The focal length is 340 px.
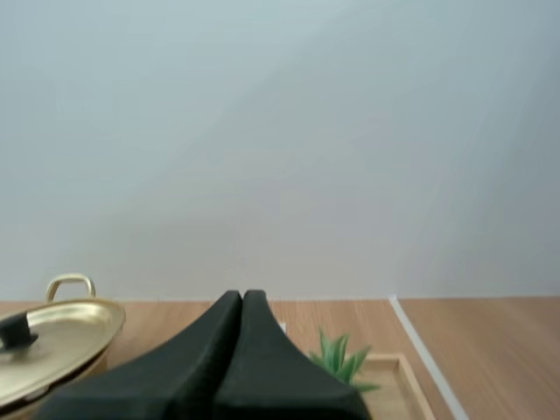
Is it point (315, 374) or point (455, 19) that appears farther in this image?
point (455, 19)

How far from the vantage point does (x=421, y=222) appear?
462mm

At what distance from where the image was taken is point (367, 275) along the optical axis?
0.49m

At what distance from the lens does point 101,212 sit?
464 mm

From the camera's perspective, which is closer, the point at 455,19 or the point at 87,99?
the point at 455,19

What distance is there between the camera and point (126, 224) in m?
0.47

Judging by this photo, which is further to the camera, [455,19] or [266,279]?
[266,279]

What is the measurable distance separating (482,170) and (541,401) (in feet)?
0.86

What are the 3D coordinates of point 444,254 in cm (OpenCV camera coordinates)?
(22.9, 5.8, 47.7)

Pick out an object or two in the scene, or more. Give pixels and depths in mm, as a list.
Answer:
- pot lid (48, 338): 295 mm

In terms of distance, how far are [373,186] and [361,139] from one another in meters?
0.06

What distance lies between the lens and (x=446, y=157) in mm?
430

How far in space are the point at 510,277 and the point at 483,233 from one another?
0.288 ft

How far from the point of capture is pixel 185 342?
0.07 m

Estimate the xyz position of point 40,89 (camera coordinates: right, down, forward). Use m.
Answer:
(-0.295, -0.151, 0.409)

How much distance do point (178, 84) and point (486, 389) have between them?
0.47 meters

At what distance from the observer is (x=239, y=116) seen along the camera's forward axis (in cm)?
41.7

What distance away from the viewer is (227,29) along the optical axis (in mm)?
382
